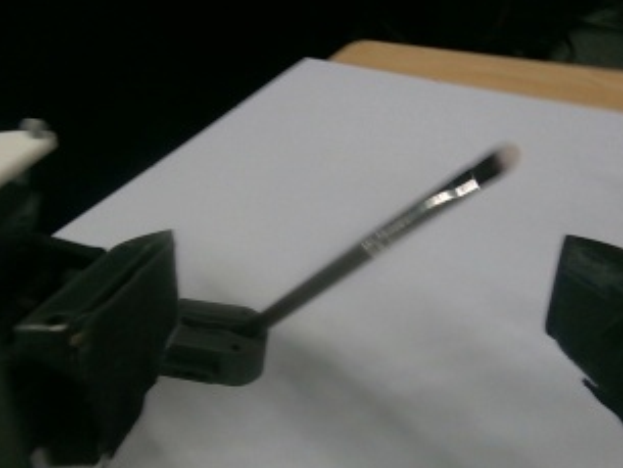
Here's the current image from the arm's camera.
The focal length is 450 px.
Point (286, 133) appears at a camera distance of 0.470m.
In this image, the depth of point (599, 74) is roughly 0.431m.
Checking point (493, 70) against point (587, 17), the farther from the camera turns out to be point (587, 17).
